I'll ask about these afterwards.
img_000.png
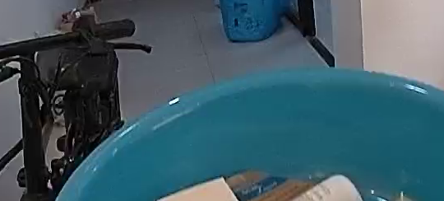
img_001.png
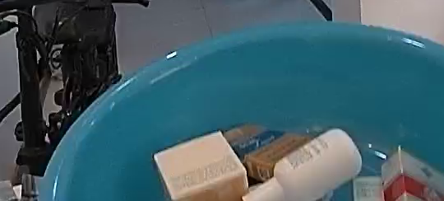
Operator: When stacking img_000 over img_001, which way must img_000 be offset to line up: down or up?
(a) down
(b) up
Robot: b
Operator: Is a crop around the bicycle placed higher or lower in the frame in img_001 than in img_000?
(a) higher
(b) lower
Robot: a
